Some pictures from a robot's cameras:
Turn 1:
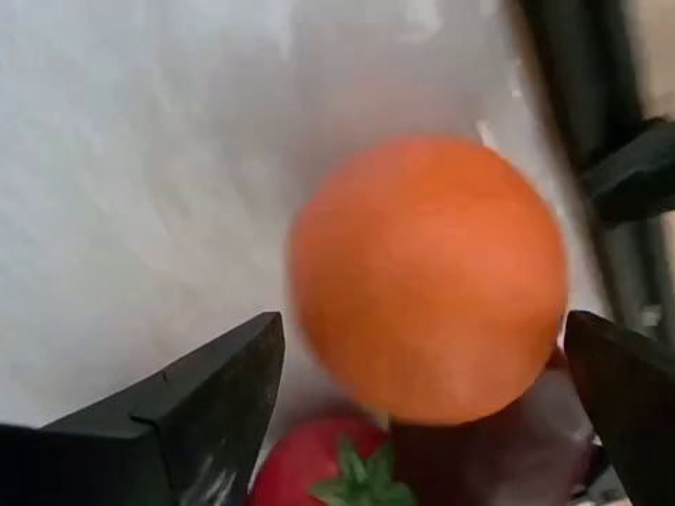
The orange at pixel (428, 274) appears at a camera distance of 9.3 cm.
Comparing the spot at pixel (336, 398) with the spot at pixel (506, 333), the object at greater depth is the spot at pixel (336, 398).
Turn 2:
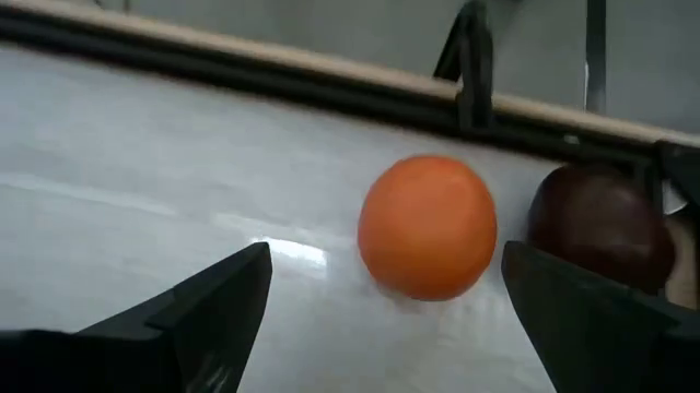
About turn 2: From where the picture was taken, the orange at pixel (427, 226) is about 17.4 cm away.
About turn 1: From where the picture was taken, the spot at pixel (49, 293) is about 17.1 cm away.
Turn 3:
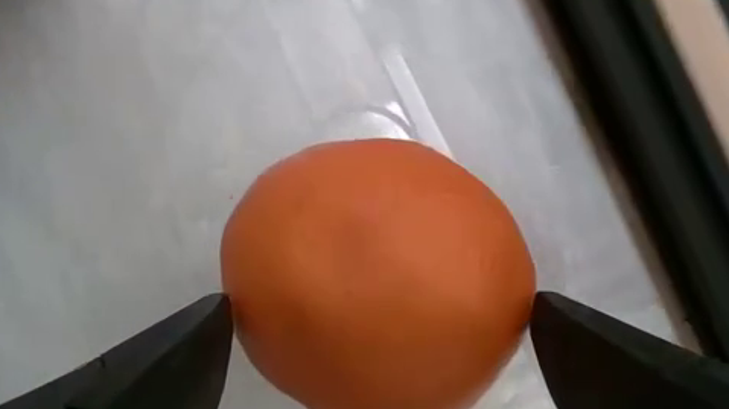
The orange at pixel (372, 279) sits 9.7 cm from the camera.
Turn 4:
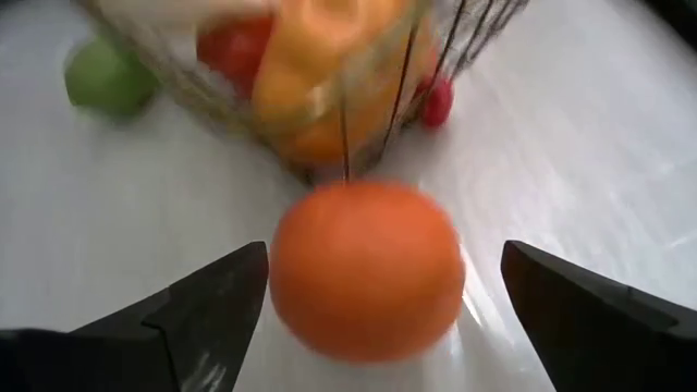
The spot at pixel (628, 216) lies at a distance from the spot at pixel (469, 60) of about 13.1 cm.
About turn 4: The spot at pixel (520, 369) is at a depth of 16.3 cm.
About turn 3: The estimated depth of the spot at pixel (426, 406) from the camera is 9.9 cm.
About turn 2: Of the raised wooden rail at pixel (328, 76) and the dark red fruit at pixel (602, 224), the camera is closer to the dark red fruit.
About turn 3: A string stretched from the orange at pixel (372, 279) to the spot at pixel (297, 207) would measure 2.2 cm.
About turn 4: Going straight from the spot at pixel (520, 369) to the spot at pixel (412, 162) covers 12.0 cm.
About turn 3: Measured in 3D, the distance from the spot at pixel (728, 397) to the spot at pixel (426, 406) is 5.2 cm.
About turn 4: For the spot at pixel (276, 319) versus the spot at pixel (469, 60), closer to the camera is the spot at pixel (276, 319).
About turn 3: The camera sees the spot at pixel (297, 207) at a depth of 10.3 cm.
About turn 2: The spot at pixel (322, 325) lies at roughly 21.4 cm from the camera.
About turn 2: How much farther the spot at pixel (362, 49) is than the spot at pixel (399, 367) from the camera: 109.7 cm.
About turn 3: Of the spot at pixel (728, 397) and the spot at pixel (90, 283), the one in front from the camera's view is the spot at pixel (728, 397).
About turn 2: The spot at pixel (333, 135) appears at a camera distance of 25.0 cm.
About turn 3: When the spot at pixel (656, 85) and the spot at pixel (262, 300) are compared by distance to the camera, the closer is the spot at pixel (262, 300).
